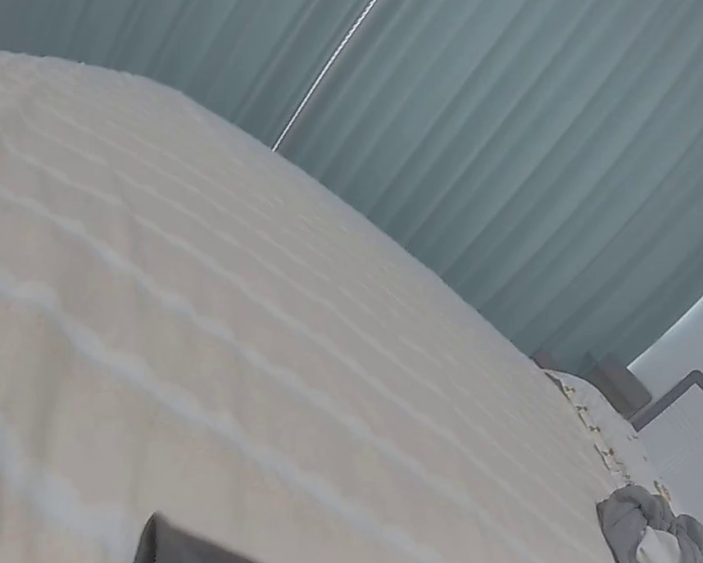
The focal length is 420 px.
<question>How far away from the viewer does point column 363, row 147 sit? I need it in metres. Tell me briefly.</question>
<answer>The camera is 1.60 meters from point column 363, row 147.</answer>
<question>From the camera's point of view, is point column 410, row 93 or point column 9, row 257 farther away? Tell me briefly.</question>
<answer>I'd go with point column 410, row 93.</answer>
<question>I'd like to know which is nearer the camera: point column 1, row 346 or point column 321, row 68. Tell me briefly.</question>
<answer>Pretty sure it's point column 1, row 346.</answer>
